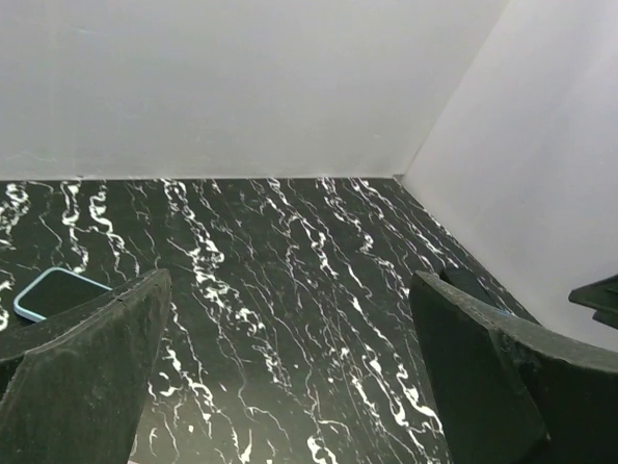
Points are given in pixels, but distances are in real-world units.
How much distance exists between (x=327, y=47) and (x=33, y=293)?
600 mm

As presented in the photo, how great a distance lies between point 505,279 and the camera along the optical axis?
2.855ft

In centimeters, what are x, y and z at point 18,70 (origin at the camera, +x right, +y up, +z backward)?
(-38.4, 21.3, -51.6)

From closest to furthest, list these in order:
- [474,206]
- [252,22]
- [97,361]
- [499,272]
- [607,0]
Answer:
1. [97,361]
2. [252,22]
3. [607,0]
4. [499,272]
5. [474,206]

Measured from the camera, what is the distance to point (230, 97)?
697 millimetres

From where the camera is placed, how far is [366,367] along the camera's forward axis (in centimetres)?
57.0

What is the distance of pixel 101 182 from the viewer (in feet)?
2.169

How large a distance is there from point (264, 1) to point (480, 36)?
525mm

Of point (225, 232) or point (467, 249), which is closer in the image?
point (225, 232)

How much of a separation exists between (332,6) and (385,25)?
5.04 inches

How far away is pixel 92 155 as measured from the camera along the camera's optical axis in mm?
641

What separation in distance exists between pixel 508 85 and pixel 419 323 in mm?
878

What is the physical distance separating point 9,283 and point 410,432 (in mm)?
527

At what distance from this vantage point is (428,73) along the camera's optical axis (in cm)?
89.2

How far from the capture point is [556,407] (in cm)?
7.0

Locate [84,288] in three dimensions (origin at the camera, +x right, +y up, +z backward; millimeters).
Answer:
(-278, -70, -491)

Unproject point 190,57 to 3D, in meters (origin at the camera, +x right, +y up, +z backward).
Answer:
(-0.183, 0.269, -0.618)

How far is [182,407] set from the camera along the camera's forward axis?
43.8cm

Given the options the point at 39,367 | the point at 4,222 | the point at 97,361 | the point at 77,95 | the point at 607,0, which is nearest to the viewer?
the point at 39,367

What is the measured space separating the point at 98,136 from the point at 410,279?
590 mm

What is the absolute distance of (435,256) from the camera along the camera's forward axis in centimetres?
85.6

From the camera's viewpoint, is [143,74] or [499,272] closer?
[143,74]

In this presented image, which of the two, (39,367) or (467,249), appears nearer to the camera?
(39,367)
